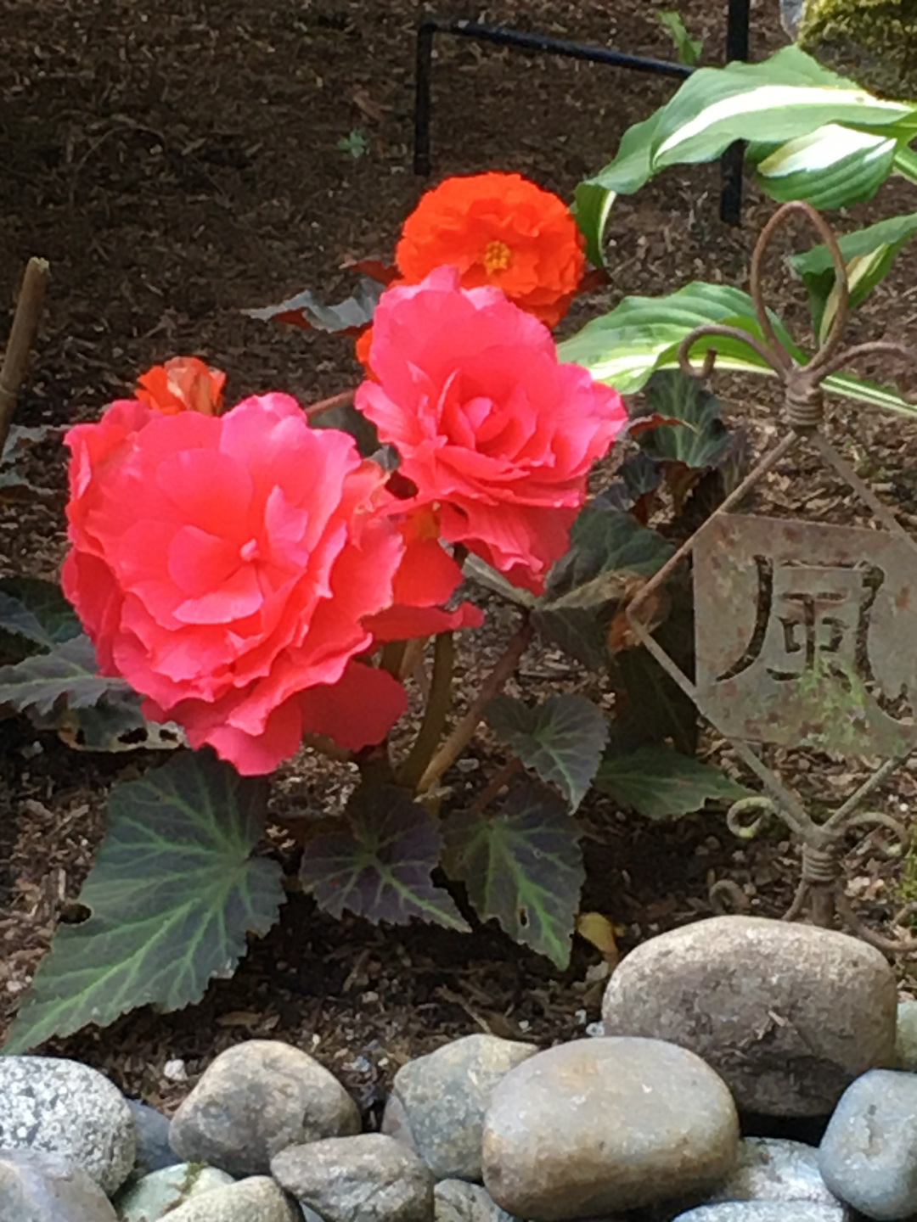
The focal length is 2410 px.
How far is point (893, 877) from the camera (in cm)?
112.6
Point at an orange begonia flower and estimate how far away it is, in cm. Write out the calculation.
Position in the image: (497, 241)
Endpoints: (410, 216), (583, 268)
Size in the image = √((583 - 410)² + (268 - 216)²) = 181 px
Actual size ≈ 8.5 cm
Depth = focal length × actual size / size in the image = 2410 × 8.5 / 181 = 113.2 cm
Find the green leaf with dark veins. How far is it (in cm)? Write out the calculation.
Position in the image: (521, 866)
Endpoints: (497, 815), (565, 964)
Size in the image = √((565 - 497)² + (964 - 815)²) = 164 px
Actual size ≈ 7.2 cm
Depth = focal length × actual size / size in the image = 2410 × 7.2 / 164 = 105.8 cm
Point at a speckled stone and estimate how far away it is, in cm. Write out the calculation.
Position in the image: (761, 1007)
Endpoints: (611, 978), (892, 1034)
Size in the image = √((892 - 611)² + (1034 - 978)²) = 287 px
Actual size ≈ 11.7 cm
Depth = focal length × actual size / size in the image = 2410 × 11.7 / 287 = 98.2 cm
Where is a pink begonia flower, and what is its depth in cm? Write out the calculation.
Position in the image: (239, 574)
Endpoints: (107, 412), (378, 738)
Size in the image = √((378 - 107)² + (738 - 412)²) = 424 px
Actual size ≈ 16.8 cm
Depth = focal length × actual size / size in the image = 2410 × 16.8 / 424 = 95.5 cm
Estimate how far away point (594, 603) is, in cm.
108.8
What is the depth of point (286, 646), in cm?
93.8
